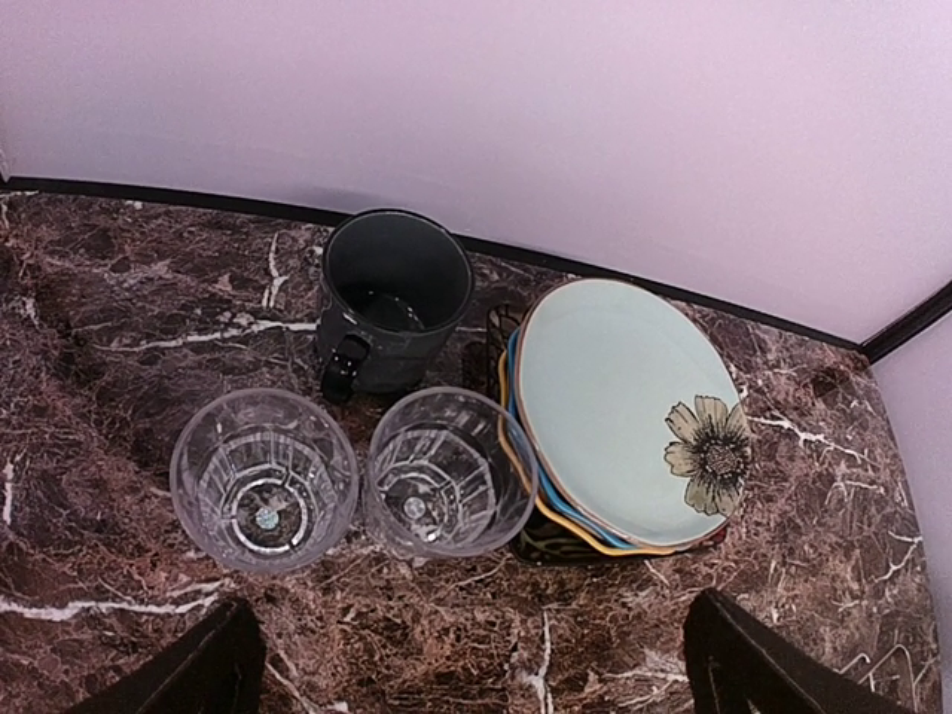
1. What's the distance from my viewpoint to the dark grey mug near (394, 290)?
359 mm.
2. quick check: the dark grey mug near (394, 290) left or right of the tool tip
Left.
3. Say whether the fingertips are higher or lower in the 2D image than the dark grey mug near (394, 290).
Lower.
